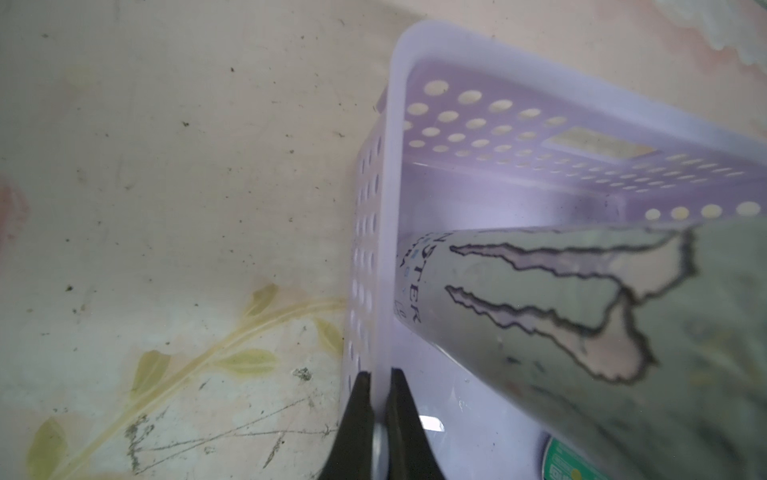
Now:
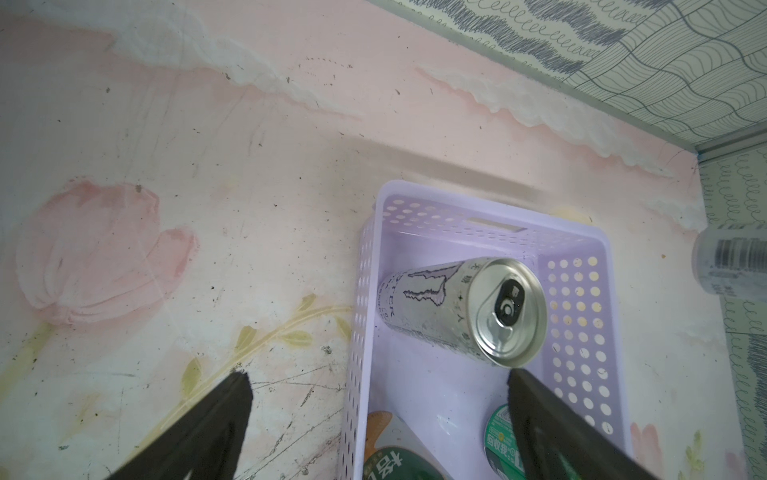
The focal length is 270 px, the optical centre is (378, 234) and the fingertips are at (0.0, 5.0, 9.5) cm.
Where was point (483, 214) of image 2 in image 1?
[606, 120]
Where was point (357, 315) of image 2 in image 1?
[354, 315]
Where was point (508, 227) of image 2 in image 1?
[624, 150]
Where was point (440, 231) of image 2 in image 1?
[492, 162]
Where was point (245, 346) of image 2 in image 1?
[151, 386]
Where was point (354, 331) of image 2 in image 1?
[348, 340]
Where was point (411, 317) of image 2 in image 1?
[468, 345]
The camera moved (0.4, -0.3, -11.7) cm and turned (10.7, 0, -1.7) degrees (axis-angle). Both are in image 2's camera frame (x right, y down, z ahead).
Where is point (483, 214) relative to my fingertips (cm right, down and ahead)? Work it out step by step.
Match in image 1: (606, 120)
Lens distortion: small
Without the rotation = (606, 120) rotated by (-10.7, 0, 1.7) degrees = (596, 182)
Disparity in x = 596 − 483 = 113 px
Pixels from centre = 596 − 378 = 218 px
Depth = (focal length × move right − pixels from centre × move ahead) / disparity = (270 × 0.4 − 218 × (-11.7)) / 113 = (108 − (-2550.6)) / 113 = 2658.6 / 113 = 23.5 cm
Right of the camera ≈ 9.2 cm
Down from the camera ≈ -1.6 cm
Offset = (right, down, depth) − fingertips = (9.2, -1.6, 23.5) − (0.0, 5.0, 9.5) = (9.2, -6.6, 14.0) cm
Between the fingers? no
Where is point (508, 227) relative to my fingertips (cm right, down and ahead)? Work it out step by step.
Match in image 1: (624, 150)
Lens distortion: small
Without the rotation = (624, 150) rotated by (-10.7, 0, 1.7) degrees = (617, 210)
Disparity in x = 617 − 508 = 109 px
Pixels from centre = 617 − 378 = 239 px
Depth = (focal length × move right − pixels from centre × move ahead) / disparity = (270 × 0.4 − 239 × (-11.7)) / 109 = (108 − (-2796.3)) / 109 = 2904.3 / 109 = 26.6 cm
Right of the camera = (x − centre x) × depth / focal length = (508 − 378) × 26.6 / 270 = 12.8 cm
Down from the camera = (y − centre y) × depth / focal length = (227 − 234) × 26.6 / 270 = -0.7 cm
Offset = (right, down, depth) − fingertips = (12.8, -0.7, 26.6) − (0.0, 5.0, 9.5) = (12.8, -5.7, 17.1) cm
Between the fingers? no
